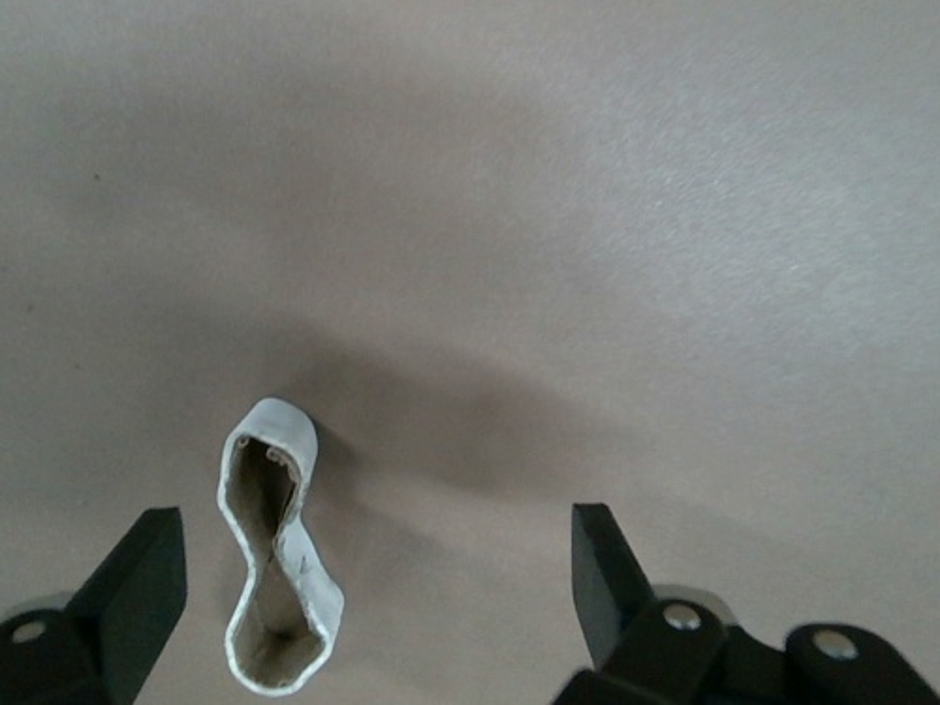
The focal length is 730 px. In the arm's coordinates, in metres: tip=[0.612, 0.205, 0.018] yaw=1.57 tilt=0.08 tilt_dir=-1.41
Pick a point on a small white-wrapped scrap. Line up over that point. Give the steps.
Small white-wrapped scrap: pixel (281, 634)
Going straight down, the gripper lands at: (389, 483)
Offset right in the picture ~ -0.029 m
Offset up in the picture ~ -0.040 m
Picture right, in the arm's axes = (cos(yaw), sin(yaw)) = (cos(1.57), sin(1.57)) = (0.001, 1.000)
Picture up, in the arm's axes = (-sin(yaw), cos(yaw)) = (-1.000, 0.001)
Move = offset right * picture right + offset up * picture up = -0.029 * (0.001, 1.000) + (-0.040) * (-1.000, 0.001) = (0.040, -0.029) m
Target = tip + move = (0.612, 0.205) + (0.040, -0.029) = (0.652, 0.176) m
Length of the move = sqrt(0.040**2 + (-0.029)**2) = 0.049 m
Lined up to begin with (within 0.02 m)? 0.049 >= 0.02, so no
